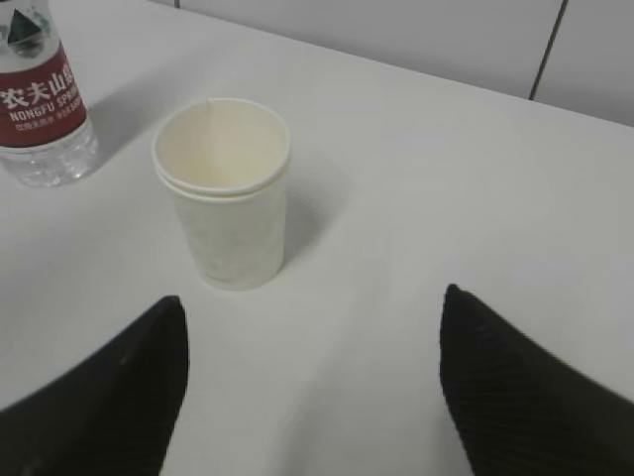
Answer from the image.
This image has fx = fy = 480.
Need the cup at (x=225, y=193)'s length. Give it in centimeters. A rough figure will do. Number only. 10
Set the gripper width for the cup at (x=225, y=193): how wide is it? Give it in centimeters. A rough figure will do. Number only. 6
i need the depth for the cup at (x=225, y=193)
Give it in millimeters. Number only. 210
